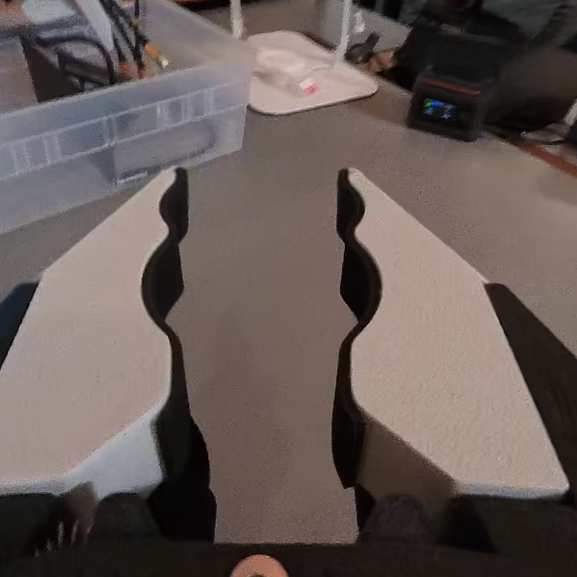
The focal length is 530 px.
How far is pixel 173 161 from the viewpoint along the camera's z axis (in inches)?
18.30

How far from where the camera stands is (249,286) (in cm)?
38.1

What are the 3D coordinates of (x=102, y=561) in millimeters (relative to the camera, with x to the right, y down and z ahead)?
(-18, 26, 56)

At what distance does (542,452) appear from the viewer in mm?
71

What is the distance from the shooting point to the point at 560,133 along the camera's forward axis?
0.574 m

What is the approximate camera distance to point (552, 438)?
0.238 ft

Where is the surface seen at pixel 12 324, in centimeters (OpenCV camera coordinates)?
(-4.4, 0.5, 8.5)

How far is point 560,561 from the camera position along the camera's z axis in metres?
0.062

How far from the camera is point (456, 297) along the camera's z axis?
0.093 metres

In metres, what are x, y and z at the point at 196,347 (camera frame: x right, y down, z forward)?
(-0.059, 0.033, 0.341)

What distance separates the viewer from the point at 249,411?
313 mm

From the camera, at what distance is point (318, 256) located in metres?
0.408
